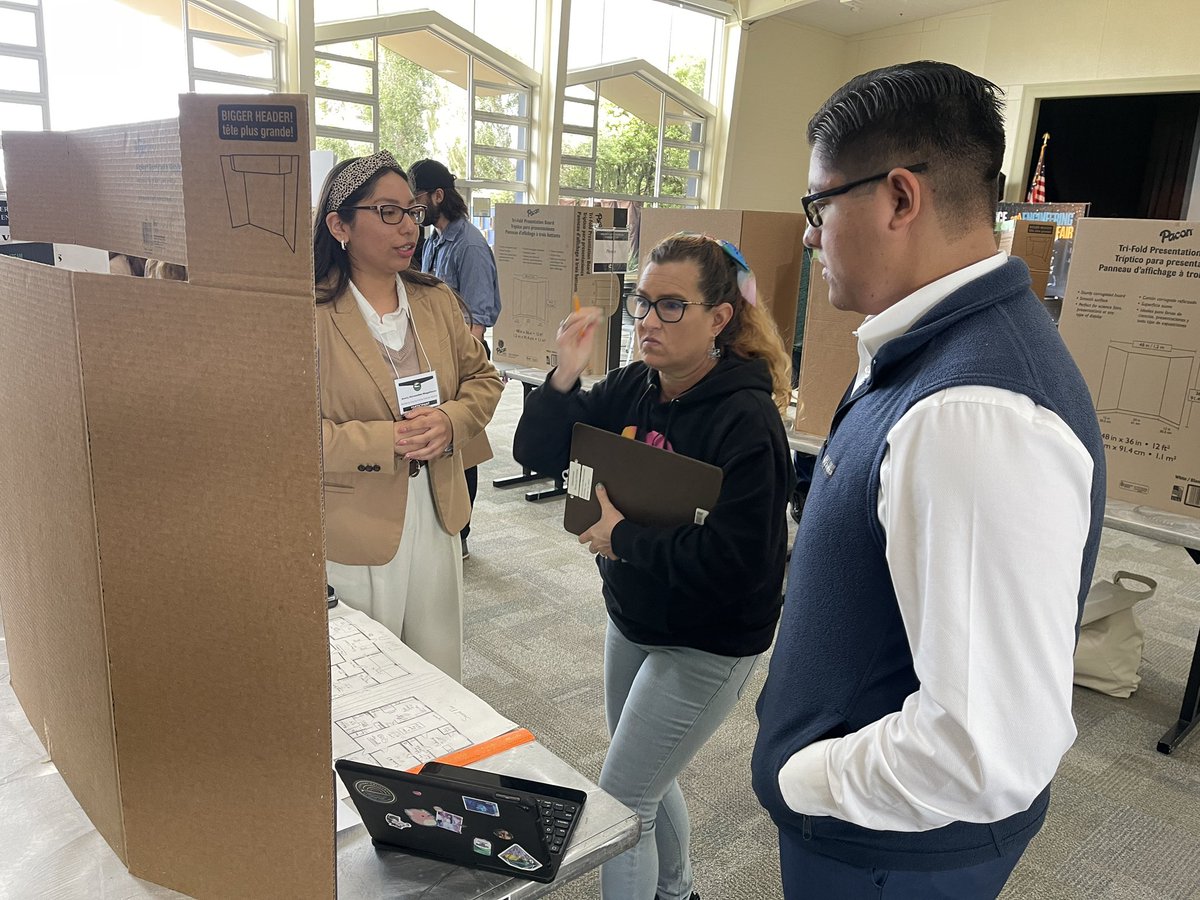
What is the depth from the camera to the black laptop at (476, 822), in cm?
77.5
